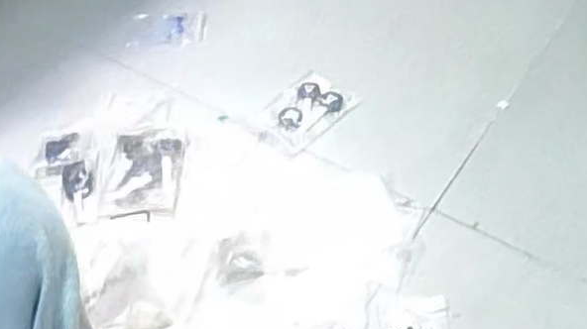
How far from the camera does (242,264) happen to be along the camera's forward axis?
733 millimetres

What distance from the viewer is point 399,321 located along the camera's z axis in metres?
0.69

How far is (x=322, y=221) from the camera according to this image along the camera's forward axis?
2.568 feet

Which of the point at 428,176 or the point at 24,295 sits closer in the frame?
the point at 24,295

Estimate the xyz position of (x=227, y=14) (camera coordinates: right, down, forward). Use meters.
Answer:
(-0.110, -0.250, 1.119)

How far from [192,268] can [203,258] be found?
0.02 metres

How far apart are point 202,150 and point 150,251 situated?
169 millimetres

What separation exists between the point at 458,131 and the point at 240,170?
0.954 feet

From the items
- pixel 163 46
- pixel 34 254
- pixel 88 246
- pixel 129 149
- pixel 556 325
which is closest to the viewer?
pixel 34 254

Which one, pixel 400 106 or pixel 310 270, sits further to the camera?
pixel 400 106

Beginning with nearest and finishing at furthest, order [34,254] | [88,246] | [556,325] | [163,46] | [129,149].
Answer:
[34,254]
[556,325]
[88,246]
[129,149]
[163,46]

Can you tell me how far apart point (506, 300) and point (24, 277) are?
0.56 m

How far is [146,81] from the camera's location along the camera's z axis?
1.06 m

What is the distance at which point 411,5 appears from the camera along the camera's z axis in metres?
1.10

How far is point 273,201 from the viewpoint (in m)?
0.80

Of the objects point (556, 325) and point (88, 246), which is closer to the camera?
point (556, 325)

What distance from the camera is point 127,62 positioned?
105.2 centimetres

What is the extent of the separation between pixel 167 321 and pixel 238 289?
8.1 centimetres

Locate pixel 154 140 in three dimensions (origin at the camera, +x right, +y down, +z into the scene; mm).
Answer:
(-178, -31, 859)

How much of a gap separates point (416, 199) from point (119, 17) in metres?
0.57

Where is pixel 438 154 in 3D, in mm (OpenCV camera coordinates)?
(184, -13, 846)

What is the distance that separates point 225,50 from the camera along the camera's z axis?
1073 mm

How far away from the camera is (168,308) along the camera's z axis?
71.1 centimetres
